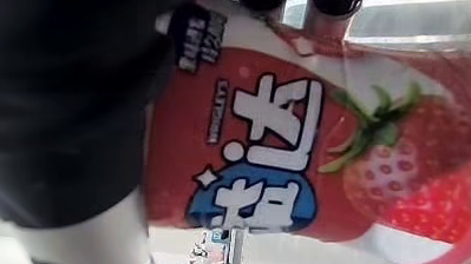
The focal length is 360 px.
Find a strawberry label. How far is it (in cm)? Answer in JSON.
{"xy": [392, 153], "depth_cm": 8.7}
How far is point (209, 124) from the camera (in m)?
0.080
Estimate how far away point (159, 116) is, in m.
0.080
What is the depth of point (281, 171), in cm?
8.6
